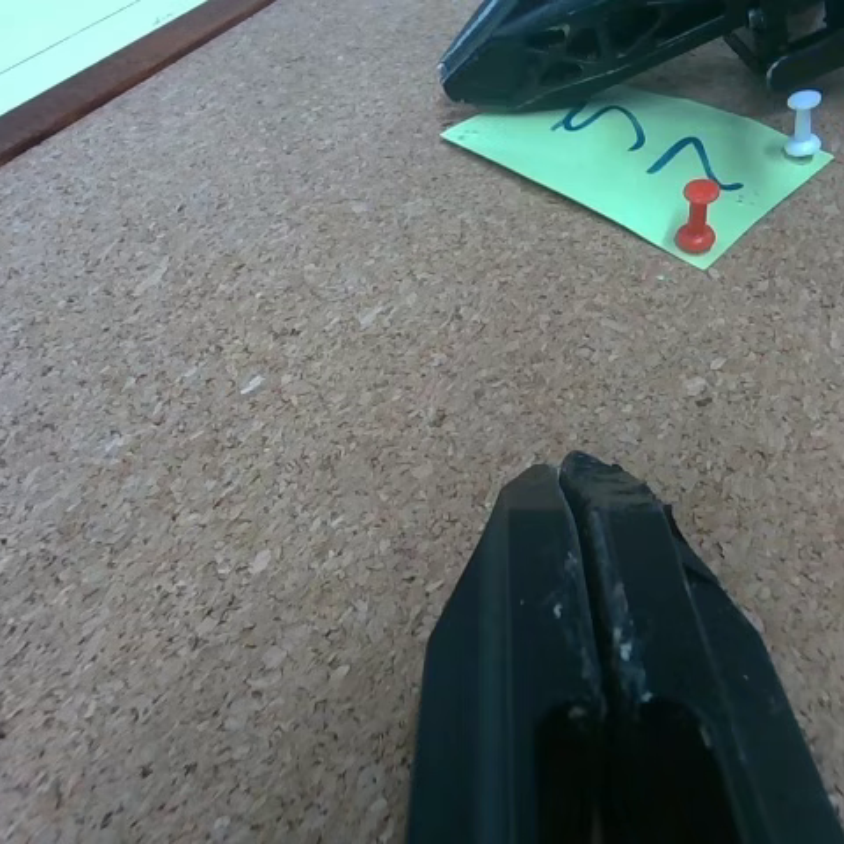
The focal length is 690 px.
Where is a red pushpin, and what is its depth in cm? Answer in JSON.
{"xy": [698, 211], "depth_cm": 13.3}
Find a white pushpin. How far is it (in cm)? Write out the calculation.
Location: (804, 120)
Opposite edges: (802, 90), (802, 159)
Apparent size = 159 - 90 = 69 px
Real size ~ 1.5 cm
Depth = focal length * real size / apparent size = 690 * 1.5 / 69 = 15.0 cm
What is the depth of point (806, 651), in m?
0.090
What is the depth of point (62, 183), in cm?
16.8
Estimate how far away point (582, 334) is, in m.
0.128
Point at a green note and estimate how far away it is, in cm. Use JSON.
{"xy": [621, 145], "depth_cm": 16.5}
